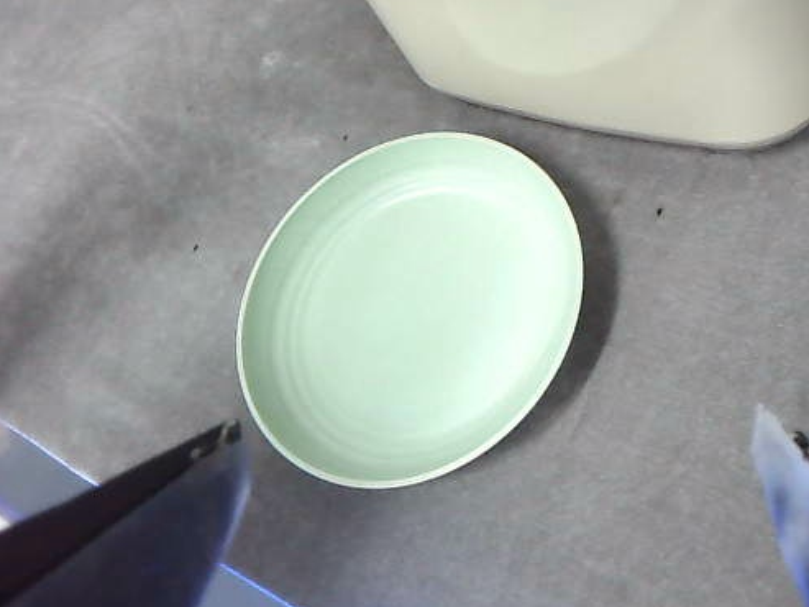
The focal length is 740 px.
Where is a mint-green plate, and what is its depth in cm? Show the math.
Pixel: (409, 307)
Edges: (274, 445), (546, 173)
Span in pixels = sqrt((546 - 274)**2 + (445 - 173)**2) = 385 px
Physical span ~ 20.0 cm
Depth = focal length * physical span / span in pixels = 740 * 20.0 / 385 = 38.4 cm
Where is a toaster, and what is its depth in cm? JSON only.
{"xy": [694, 25], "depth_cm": 29.4}
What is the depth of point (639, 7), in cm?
29.3
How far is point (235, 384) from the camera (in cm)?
43.6
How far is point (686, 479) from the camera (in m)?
0.33
